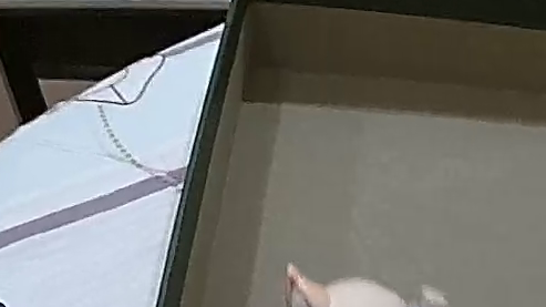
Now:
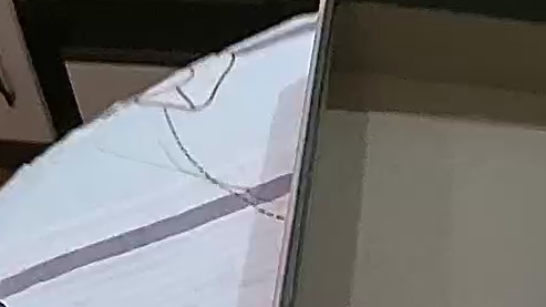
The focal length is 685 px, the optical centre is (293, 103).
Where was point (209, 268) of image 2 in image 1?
[132, 242]
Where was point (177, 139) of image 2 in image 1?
[109, 130]
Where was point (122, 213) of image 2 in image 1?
[57, 194]
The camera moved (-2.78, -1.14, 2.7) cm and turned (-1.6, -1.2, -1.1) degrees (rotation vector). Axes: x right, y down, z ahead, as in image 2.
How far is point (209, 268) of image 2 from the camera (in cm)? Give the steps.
In image 1: (132, 242)
Lens distortion: too large to triangulate
Estimated depth ≈ 22.0 cm
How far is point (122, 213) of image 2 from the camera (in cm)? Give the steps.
In image 1: (57, 194)
Lens distortion: too large to triangulate
Estimated depth ≈ 23.2 cm
